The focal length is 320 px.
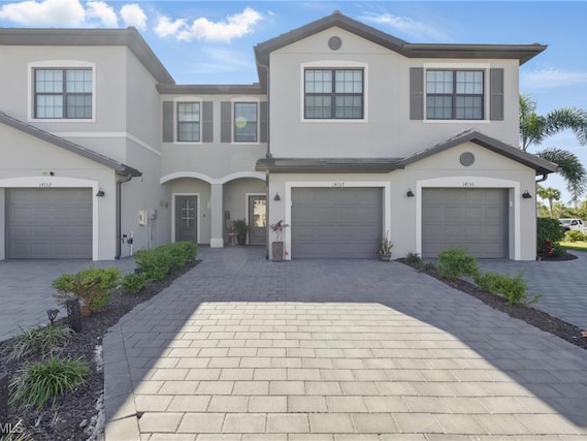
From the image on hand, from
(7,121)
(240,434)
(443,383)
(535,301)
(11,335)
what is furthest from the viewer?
(7,121)

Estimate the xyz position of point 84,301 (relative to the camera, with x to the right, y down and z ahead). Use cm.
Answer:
(-317, 121, 472)

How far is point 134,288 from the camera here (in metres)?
5.91

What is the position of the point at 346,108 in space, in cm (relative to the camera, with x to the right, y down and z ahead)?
(180, -384, 1106)

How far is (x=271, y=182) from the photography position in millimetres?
10520

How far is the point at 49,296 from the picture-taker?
615cm

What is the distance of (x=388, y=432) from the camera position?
8.24 ft

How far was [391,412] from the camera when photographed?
2744 mm

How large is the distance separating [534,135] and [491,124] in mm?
4294

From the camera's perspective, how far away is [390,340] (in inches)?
166

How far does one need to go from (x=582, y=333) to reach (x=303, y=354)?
372 centimetres

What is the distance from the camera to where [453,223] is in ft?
35.9

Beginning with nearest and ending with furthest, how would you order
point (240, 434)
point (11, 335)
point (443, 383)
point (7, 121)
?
point (240, 434) → point (443, 383) → point (11, 335) → point (7, 121)

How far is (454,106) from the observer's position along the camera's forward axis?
11350 mm

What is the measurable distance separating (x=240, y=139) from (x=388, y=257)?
811 centimetres

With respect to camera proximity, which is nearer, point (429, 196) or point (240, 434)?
point (240, 434)

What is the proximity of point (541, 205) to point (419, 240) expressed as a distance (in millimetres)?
46949

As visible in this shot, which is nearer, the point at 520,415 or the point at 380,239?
the point at 520,415

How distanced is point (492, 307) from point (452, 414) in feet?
11.9

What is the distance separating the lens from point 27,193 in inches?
402

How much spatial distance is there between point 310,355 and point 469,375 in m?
1.67

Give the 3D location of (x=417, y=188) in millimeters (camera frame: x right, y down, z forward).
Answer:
(4077, -1060, 10704)

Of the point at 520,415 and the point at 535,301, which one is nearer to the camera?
the point at 520,415
